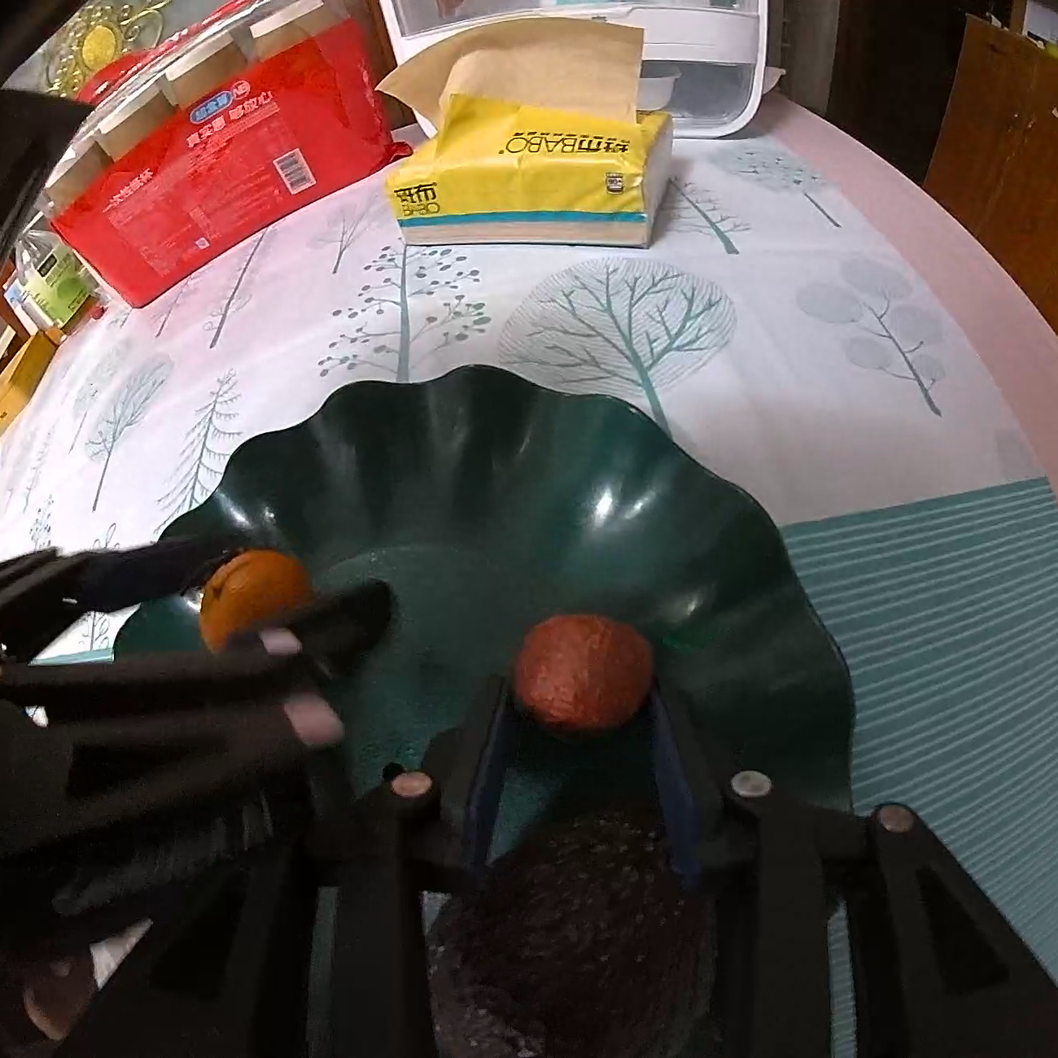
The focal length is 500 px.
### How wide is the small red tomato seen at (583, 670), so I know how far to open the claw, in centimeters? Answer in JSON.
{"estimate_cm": 3.1}

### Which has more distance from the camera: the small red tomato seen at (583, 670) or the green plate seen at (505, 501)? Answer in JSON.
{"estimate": "green plate"}

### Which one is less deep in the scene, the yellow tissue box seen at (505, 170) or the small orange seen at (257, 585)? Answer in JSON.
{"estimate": "small orange"}

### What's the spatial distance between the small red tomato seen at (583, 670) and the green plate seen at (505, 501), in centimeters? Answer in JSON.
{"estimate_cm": 6.3}

